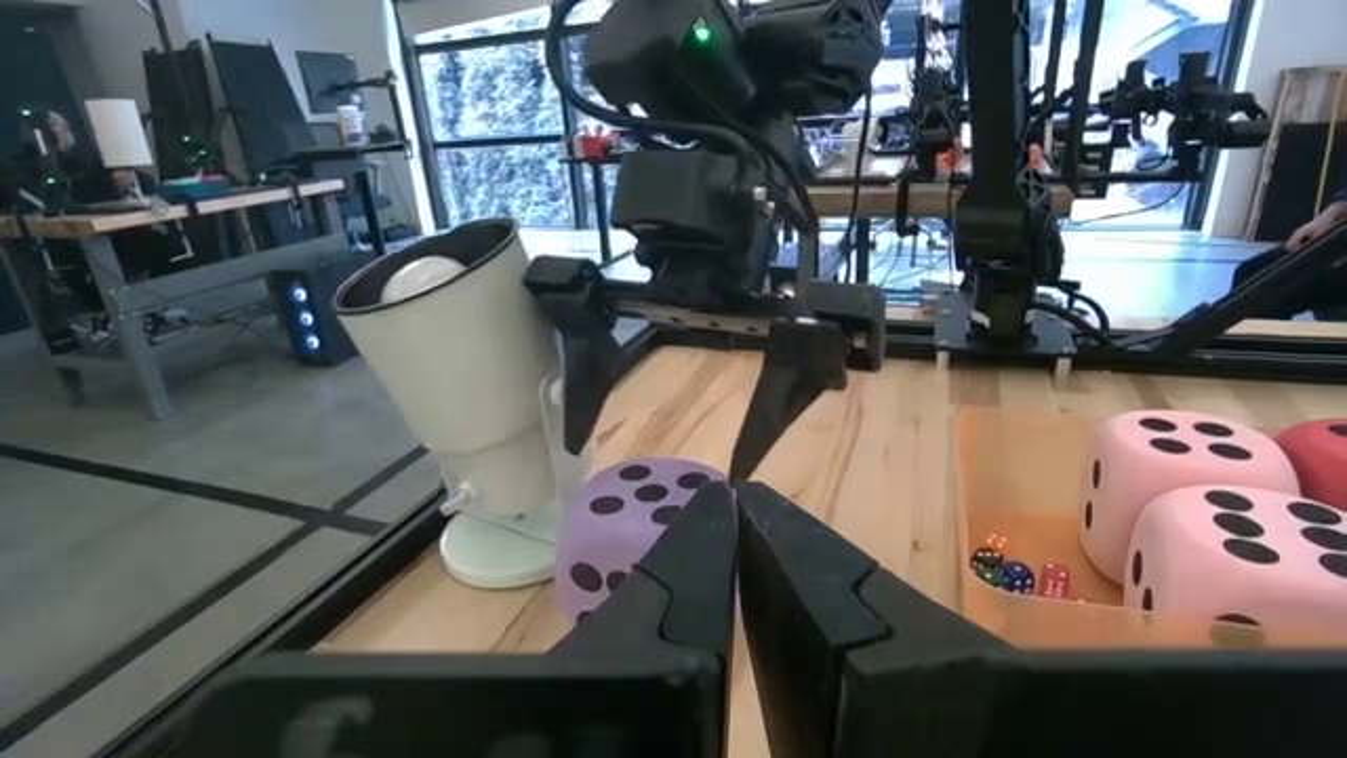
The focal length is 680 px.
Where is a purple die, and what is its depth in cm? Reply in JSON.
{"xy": [634, 495], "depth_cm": 33.9}
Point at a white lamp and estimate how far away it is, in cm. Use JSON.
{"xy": [436, 312], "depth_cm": 32.5}
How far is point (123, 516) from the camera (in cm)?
215.2
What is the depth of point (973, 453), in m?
0.437
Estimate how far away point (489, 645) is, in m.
0.361
